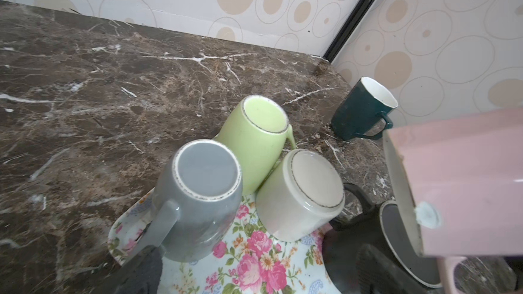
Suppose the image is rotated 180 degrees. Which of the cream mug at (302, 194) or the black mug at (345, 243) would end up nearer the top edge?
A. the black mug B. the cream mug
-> A. the black mug
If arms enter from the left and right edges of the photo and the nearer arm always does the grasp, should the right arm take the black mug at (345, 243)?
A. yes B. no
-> A. yes
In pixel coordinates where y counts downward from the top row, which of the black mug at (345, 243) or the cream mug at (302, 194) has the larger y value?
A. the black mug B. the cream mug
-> A. the black mug
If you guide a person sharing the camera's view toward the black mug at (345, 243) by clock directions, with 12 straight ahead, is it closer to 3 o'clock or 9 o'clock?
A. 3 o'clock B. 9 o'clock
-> A. 3 o'clock
